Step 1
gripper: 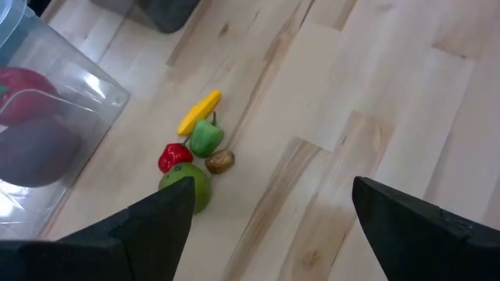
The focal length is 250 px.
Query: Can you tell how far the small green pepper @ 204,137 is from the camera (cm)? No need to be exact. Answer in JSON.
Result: {"answer_cm": 25}
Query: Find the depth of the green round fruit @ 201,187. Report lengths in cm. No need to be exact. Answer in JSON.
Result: {"answer_cm": 23}
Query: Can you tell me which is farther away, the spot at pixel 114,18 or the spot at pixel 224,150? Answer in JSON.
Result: {"answer": "spot at pixel 114,18"}
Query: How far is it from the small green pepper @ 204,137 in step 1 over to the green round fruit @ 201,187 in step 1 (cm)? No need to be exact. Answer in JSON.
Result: {"answer_cm": 5}
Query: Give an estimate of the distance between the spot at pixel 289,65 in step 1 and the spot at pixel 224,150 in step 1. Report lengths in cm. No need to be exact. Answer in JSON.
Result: {"answer_cm": 12}
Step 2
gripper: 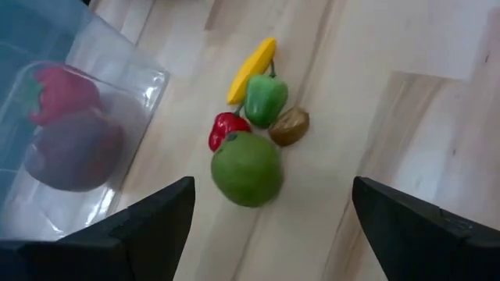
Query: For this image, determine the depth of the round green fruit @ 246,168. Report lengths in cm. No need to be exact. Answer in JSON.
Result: {"answer_cm": 15}
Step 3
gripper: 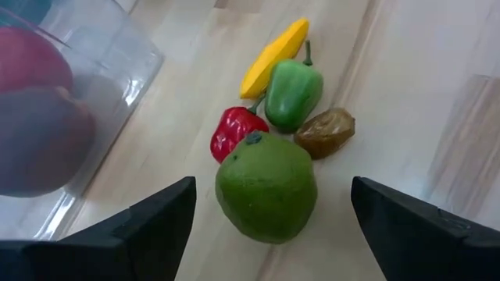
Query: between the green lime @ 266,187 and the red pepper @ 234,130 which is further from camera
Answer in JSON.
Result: {"answer": "red pepper"}
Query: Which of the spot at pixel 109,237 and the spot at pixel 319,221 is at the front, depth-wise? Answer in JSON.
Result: {"answer": "spot at pixel 109,237"}
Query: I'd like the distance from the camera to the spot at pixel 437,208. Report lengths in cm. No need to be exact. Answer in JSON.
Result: {"answer_cm": 7}
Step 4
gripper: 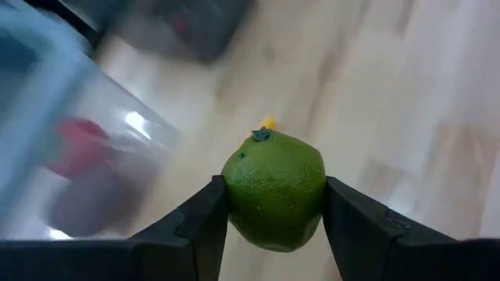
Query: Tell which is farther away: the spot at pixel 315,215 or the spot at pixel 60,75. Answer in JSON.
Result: {"answer": "spot at pixel 60,75"}
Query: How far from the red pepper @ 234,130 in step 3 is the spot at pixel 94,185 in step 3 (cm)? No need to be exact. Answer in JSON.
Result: {"answer_cm": 13}
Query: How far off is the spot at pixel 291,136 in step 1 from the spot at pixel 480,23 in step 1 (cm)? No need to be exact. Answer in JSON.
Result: {"answer_cm": 22}
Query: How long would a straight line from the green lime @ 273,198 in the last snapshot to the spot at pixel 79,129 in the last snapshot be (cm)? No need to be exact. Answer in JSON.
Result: {"answer_cm": 17}
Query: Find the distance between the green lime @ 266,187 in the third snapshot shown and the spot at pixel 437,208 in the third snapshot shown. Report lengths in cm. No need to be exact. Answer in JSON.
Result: {"answer_cm": 5}
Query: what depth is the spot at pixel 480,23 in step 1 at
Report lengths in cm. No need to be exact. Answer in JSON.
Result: {"answer_cm": 25}
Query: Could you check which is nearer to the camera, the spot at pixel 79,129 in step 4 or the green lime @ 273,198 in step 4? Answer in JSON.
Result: {"answer": "green lime @ 273,198 in step 4"}
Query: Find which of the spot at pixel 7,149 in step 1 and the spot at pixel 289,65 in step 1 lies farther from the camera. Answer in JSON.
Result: {"answer": "spot at pixel 289,65 in step 1"}
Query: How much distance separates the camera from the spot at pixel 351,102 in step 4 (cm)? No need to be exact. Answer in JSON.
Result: {"answer_cm": 24}
